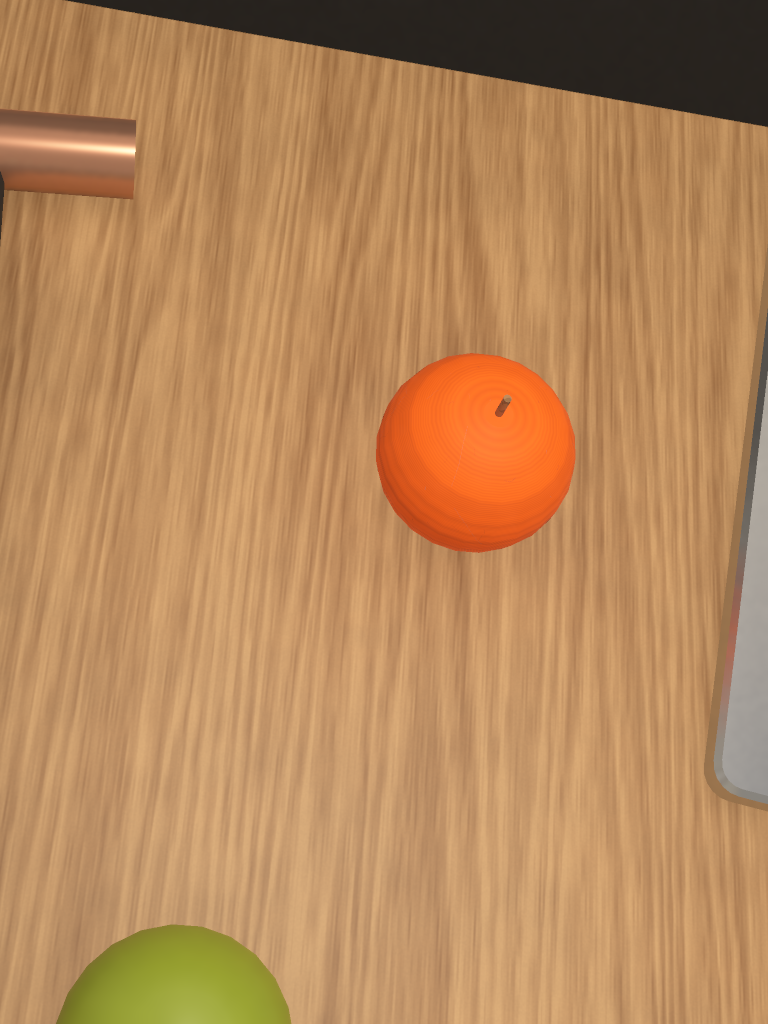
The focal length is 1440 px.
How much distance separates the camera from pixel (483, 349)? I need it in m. 0.508 m
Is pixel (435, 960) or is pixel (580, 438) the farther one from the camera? pixel (580, 438)
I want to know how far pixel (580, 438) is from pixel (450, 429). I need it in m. 0.086 m
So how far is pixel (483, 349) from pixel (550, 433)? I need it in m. 0.079 m
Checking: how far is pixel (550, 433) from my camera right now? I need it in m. 0.438 m
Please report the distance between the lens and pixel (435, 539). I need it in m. 0.450 m
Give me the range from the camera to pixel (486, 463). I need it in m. 0.429 m
